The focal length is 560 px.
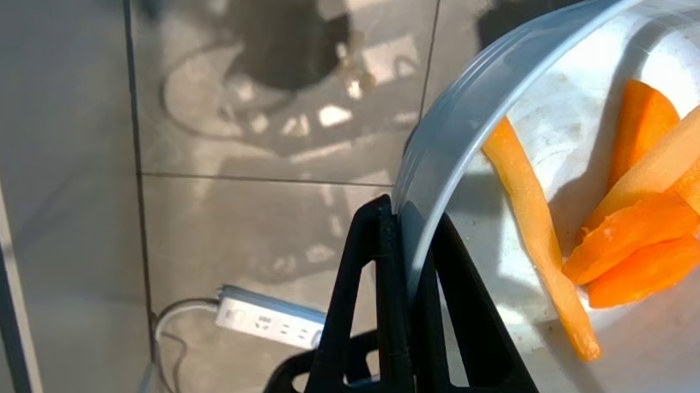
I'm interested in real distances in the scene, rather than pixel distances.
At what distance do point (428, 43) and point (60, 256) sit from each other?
479 millimetres

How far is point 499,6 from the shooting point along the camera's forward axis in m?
0.69

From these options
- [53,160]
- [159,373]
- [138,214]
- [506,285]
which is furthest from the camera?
[159,373]

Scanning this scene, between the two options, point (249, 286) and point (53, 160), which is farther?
point (249, 286)

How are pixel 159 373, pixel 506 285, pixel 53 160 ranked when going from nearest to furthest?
1. pixel 506 285
2. pixel 53 160
3. pixel 159 373

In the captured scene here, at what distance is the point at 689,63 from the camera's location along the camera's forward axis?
0.19m

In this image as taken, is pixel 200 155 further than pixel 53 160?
Yes

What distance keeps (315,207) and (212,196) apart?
13.9cm

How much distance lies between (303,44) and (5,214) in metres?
0.43

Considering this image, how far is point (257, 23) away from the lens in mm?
663

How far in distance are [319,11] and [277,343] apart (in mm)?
481

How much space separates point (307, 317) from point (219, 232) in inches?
7.31

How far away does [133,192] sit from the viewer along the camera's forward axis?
25.74 inches

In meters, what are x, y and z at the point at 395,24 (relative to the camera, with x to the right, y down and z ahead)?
(0.053, -0.203, 0.683)

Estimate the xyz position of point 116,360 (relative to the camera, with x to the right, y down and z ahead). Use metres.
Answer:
(-0.244, 0.171, 0.569)

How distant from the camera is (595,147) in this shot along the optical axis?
0.20 meters

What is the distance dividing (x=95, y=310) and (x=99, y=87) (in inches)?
7.98

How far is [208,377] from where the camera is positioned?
0.86 meters

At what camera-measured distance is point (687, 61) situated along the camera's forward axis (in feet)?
0.61

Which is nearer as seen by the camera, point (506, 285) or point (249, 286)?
point (506, 285)

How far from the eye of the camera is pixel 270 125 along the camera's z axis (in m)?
0.72

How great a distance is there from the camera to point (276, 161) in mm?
743

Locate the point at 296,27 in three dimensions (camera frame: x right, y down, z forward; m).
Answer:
(-0.063, -0.196, 0.671)
